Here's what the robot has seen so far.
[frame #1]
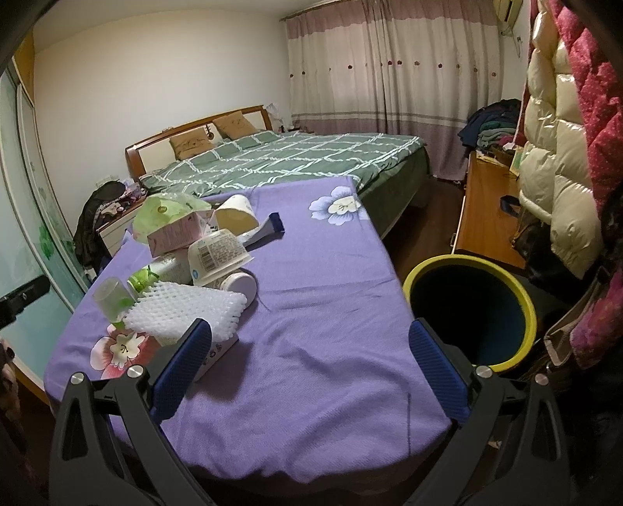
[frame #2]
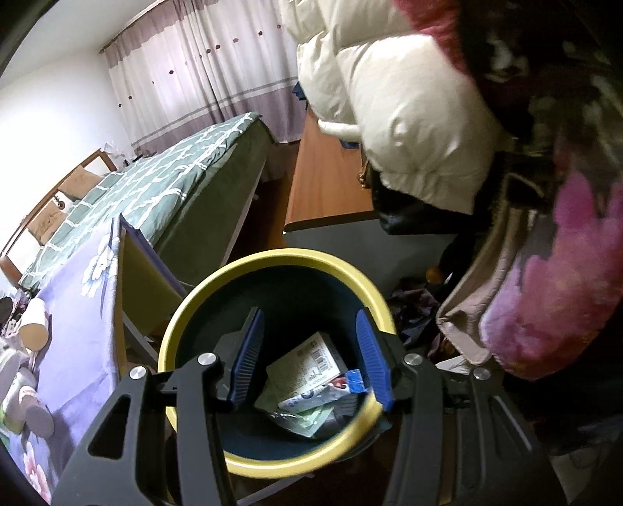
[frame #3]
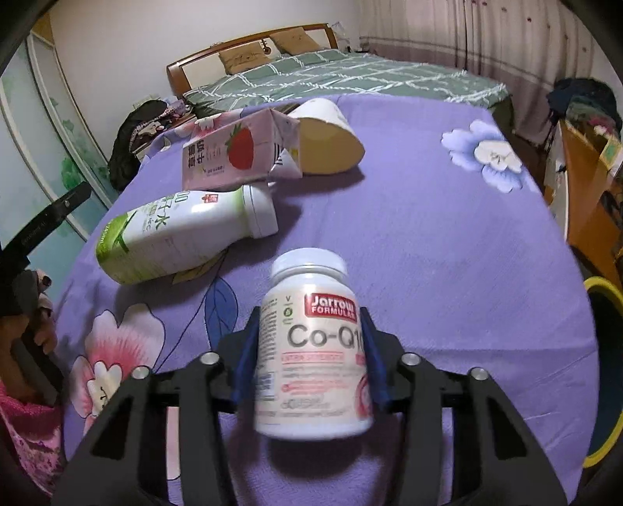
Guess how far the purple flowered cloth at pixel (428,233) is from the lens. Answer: ~15 cm
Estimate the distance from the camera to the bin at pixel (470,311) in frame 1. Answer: ~38 cm
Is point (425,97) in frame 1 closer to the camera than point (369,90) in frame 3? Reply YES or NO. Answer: NO
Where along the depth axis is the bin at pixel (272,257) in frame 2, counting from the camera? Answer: ~27 cm
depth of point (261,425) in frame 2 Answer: ~26 cm
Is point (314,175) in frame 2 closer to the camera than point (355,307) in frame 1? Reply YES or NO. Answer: NO
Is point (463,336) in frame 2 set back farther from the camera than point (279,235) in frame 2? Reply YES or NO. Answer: NO
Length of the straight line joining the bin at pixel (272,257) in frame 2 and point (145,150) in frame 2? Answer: ~351 cm
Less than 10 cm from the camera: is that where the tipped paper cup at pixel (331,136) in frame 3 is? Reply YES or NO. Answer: NO
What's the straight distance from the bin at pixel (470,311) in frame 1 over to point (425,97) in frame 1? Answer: ~277 cm
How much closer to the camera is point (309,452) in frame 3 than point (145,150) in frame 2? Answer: 245 cm
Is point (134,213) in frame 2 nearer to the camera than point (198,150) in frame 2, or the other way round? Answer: point (134,213) in frame 2
